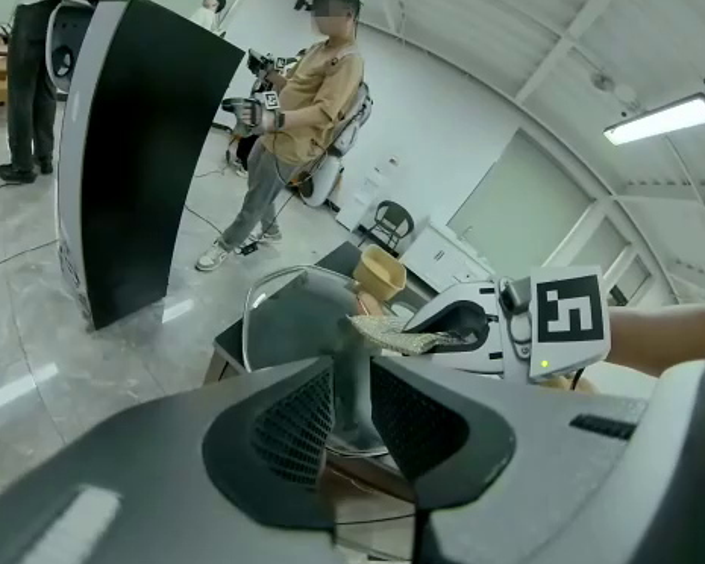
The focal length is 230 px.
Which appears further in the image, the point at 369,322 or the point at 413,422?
the point at 369,322

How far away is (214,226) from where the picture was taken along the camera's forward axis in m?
1.510

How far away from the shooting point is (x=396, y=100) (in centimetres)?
258.7

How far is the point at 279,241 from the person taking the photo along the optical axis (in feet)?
6.248

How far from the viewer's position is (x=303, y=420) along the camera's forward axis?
0.095m

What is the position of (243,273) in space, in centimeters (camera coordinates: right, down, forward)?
(-70.1, -4.0, 139.2)

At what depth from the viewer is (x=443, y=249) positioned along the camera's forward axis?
9.189ft

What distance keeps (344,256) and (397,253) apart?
289.9 centimetres

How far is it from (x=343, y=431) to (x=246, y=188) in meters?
2.591

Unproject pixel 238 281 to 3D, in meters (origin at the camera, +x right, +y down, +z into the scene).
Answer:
(-0.694, 0.009, 1.322)

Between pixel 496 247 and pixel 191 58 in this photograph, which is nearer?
pixel 191 58

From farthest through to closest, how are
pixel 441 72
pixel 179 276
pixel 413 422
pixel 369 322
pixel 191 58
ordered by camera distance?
pixel 441 72, pixel 179 276, pixel 191 58, pixel 369 322, pixel 413 422

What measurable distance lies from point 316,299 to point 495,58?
138.14 inches

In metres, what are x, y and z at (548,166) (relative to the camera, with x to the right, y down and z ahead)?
(2.782, -1.526, 2.350)

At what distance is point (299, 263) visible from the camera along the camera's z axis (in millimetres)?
1866

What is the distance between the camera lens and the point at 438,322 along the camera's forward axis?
0.814 ft

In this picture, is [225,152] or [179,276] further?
[225,152]

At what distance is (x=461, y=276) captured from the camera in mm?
2862

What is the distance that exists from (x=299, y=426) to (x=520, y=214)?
146.95 inches

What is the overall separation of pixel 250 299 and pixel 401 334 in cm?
19.0

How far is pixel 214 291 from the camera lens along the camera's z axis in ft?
3.787

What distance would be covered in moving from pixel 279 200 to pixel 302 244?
839 millimetres

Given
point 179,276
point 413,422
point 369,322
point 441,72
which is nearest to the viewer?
point 413,422
